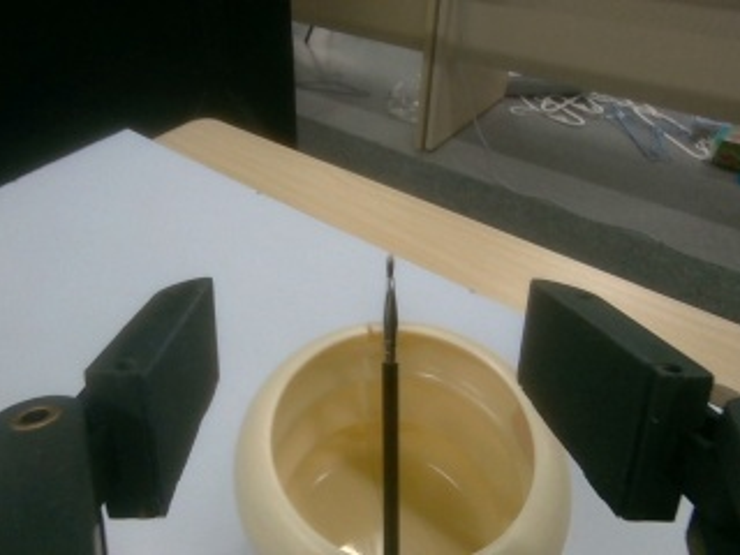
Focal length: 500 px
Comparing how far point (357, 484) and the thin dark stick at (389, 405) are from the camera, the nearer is the thin dark stick at (389, 405).
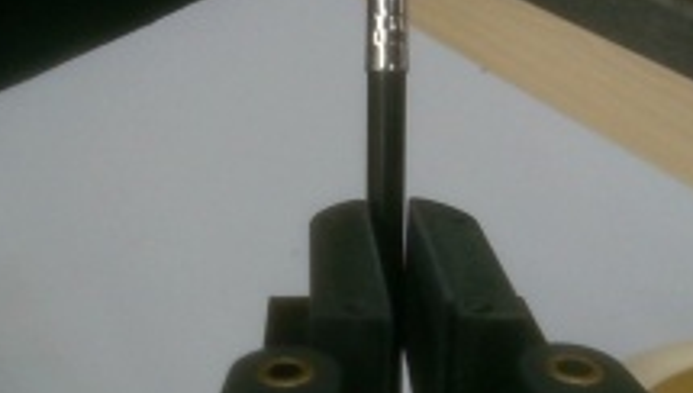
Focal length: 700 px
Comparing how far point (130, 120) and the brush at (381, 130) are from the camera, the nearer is the brush at (381, 130).
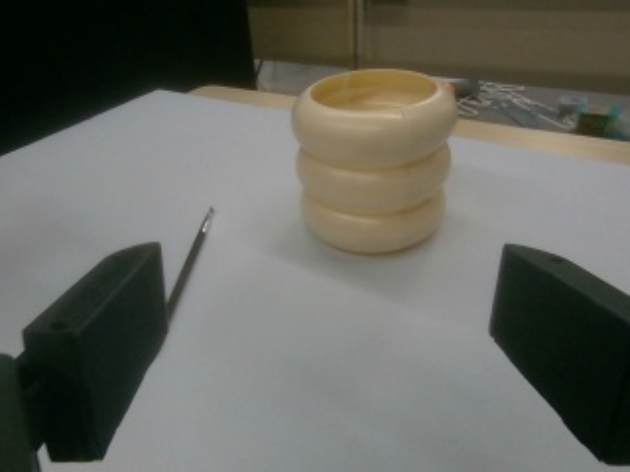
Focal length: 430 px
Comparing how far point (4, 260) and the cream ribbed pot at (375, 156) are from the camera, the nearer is the cream ribbed pot at (375, 156).
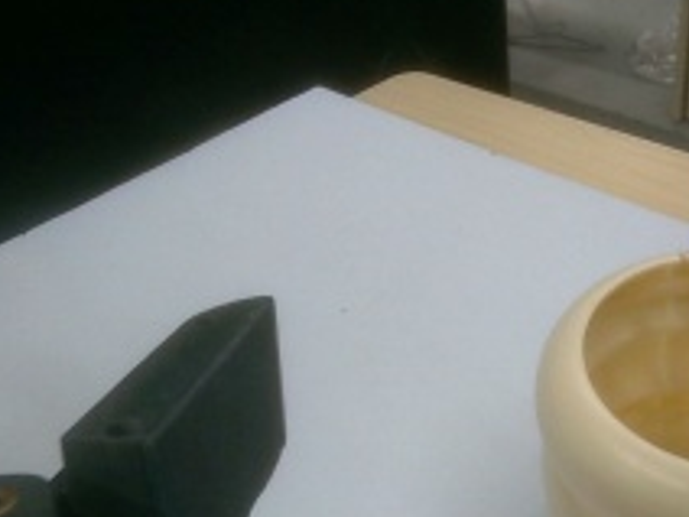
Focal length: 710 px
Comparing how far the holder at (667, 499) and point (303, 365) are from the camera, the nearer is the holder at (667, 499).
